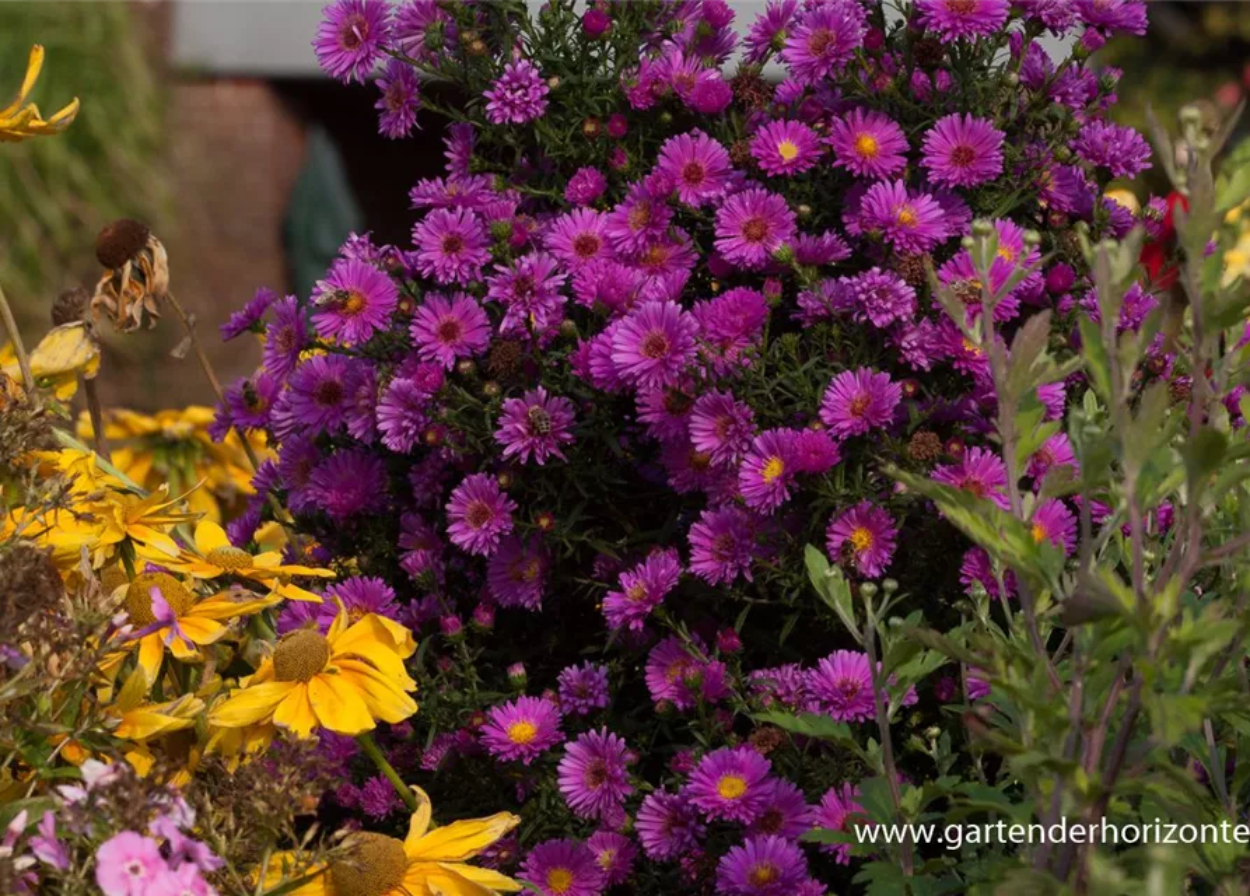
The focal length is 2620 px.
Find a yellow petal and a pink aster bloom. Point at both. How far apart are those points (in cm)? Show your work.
Yellow petal: at (461, 839), depth ≈ 104.9 cm
Pink aster bloom: at (753, 227), depth ≈ 119.4 cm
Difference across the image ≈ 28.5 cm
Depth difference = 119.4 - 104.9 = 14.5 cm
Distance = √(difference across the image² + depth difference²) = √(28.5² + 14.5²) = 32.0 cm
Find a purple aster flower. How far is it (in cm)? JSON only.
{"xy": [597, 776], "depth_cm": 117.0}
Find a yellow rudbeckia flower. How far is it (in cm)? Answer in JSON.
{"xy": [329, 681], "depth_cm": 105.5}
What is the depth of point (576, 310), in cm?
122.7
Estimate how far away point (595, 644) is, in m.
1.262
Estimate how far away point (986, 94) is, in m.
1.229
